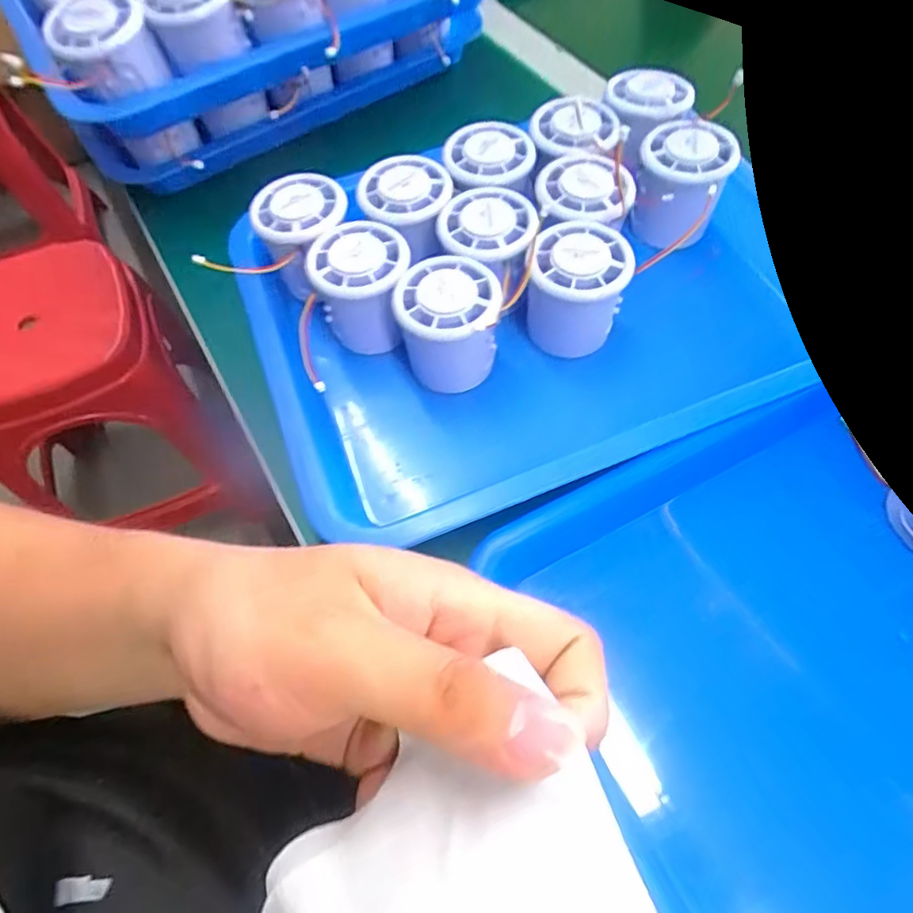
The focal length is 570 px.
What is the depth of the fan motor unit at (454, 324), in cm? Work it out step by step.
Edge pixels: (447, 255), (447, 394)
Physical size ≈ 7.7 cm
Size in pixels = 394 - 255 = 139 px
Distance = focal length × physical size / size in pixels = 570 × 7.7 / 139 = 31.6 cm
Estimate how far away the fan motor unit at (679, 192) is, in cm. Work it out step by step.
Edge pixels: (686, 118), (686, 247)
Physical size ≈ 8.0 cm
Size in pixels = 247 - 118 = 129 px
Distance = focal length × physical size / size in pixels = 570 × 8.0 / 129 = 35.3 cm
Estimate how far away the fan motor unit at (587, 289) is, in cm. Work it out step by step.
Edge pixels: (577, 220), (577, 358)
Physical size ≈ 7.8 cm
Size in pixels = 358 - 220 = 138 px
Distance = focal length × physical size / size in pixels = 570 × 7.8 / 138 = 32.2 cm
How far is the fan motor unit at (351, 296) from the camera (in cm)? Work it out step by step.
Edge pixels: (361, 220), (361, 355)
Physical size ≈ 7.9 cm
Size in pixels = 355 - 220 = 135 px
Distance = focal length × physical size / size in pixels = 570 × 7.9 / 135 = 33.4 cm
